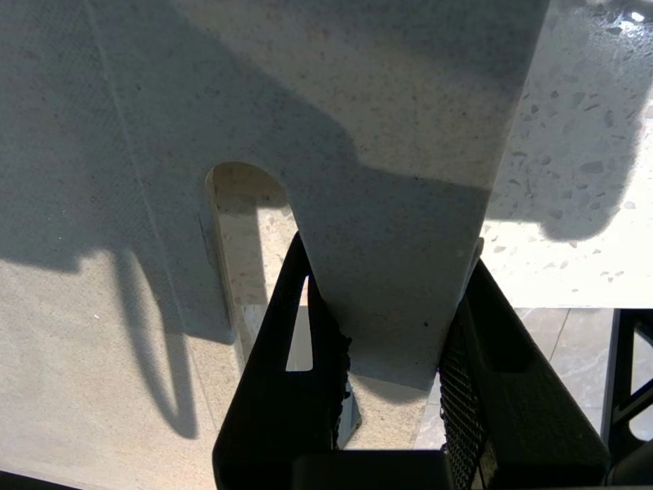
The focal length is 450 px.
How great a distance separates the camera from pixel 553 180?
118 millimetres

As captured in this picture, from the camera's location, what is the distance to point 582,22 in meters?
0.09

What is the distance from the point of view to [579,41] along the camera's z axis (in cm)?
9.5

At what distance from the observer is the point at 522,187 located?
0.12 metres

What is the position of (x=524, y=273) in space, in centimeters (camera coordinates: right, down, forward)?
(6.2, 0.9, 14.0)

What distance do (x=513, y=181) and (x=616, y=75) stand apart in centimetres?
3.3

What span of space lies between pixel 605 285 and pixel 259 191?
0.364ft

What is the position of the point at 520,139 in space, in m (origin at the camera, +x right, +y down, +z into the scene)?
(0.048, -0.026, 0.111)

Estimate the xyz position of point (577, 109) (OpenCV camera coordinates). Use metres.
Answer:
(0.059, -0.032, 0.105)

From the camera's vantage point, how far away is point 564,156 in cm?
11.3

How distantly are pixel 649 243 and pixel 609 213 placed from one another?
0.060 feet

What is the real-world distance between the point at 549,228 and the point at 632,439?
1.777 ft

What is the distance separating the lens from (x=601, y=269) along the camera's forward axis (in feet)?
0.44

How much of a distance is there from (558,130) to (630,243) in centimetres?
4.6

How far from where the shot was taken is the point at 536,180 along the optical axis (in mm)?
118

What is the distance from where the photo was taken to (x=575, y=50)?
9.6cm

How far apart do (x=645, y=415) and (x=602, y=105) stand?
600 mm

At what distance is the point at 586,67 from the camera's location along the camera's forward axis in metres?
0.10
